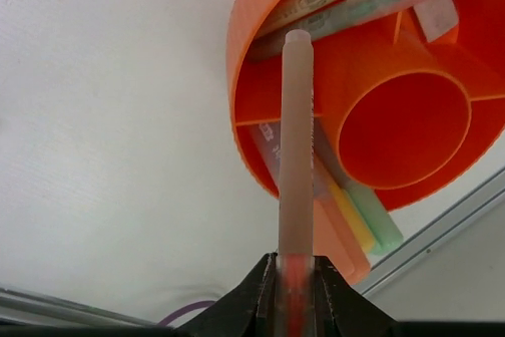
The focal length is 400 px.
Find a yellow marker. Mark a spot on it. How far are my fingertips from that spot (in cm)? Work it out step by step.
Where the fingertips would meet: at (294, 258), depth ≈ 14.9 cm
Yellow marker: at (359, 227), depth ≈ 20.2 cm
Ahead = object depth − fingertip depth = 20.2 − 14.9 = 5.3 cm
Right of the fingertips ≈ 3.3 cm
Down from the fingertips ≈ -0.8 cm
Distance = √(ahead² + right² + down²) = √(5.3² + 3.3² + (-0.8)²) = 6.3 cm
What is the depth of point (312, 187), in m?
0.13
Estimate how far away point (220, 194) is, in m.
0.33
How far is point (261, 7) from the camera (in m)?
0.15
